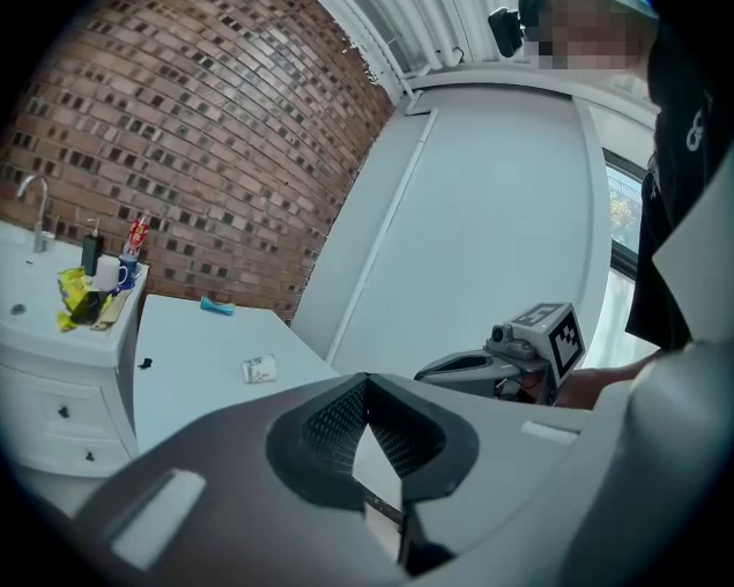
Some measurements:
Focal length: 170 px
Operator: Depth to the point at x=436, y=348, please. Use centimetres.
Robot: 67.1
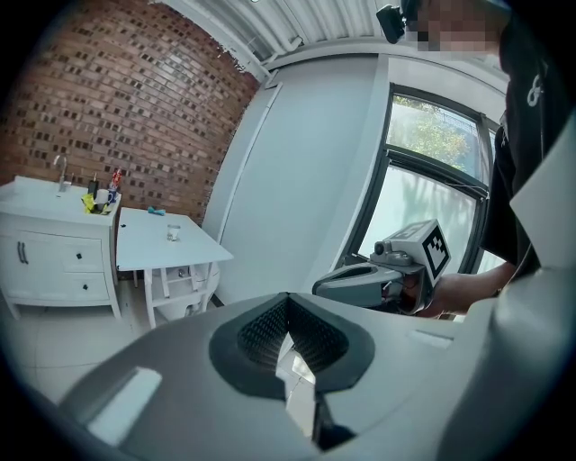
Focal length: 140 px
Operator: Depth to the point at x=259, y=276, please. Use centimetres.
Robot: 96.7
